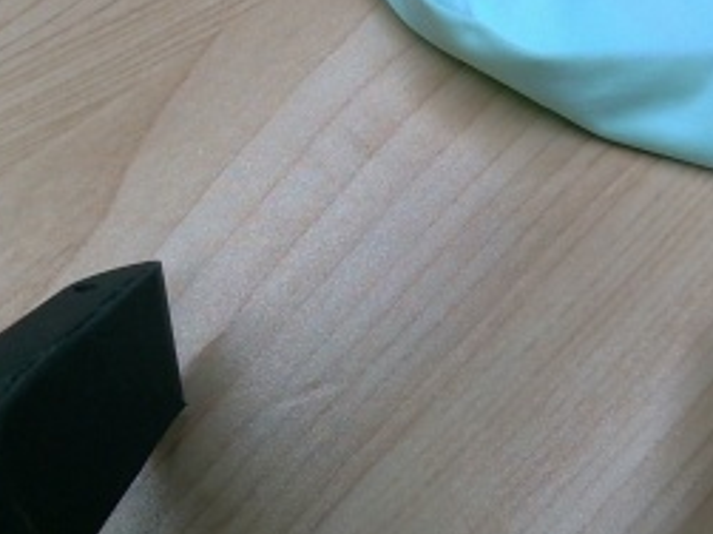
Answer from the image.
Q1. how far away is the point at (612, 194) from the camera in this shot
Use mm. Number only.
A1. 107

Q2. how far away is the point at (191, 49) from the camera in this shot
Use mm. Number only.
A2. 131

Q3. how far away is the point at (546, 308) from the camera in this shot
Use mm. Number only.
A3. 99

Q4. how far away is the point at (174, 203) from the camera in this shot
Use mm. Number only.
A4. 115

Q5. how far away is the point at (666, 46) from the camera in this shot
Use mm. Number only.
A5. 119

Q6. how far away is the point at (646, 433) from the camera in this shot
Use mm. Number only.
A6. 89

